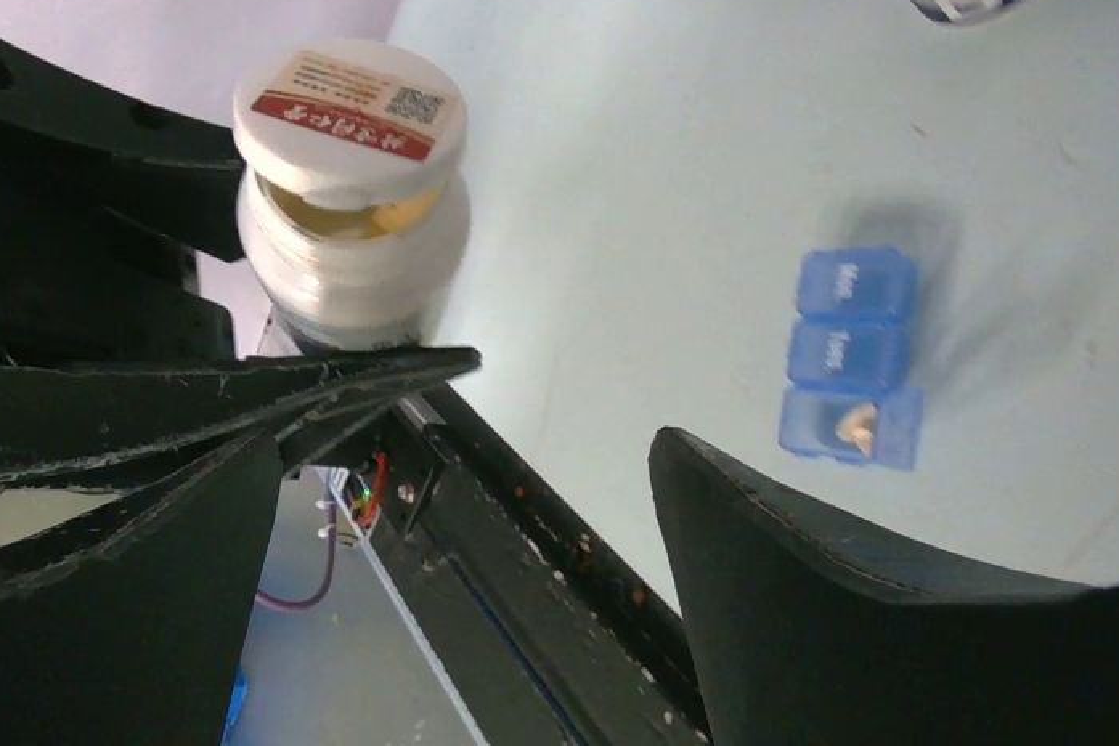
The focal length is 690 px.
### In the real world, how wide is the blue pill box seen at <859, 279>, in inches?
1.2 inches

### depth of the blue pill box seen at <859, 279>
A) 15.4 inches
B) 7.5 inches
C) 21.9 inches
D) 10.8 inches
D) 10.8 inches

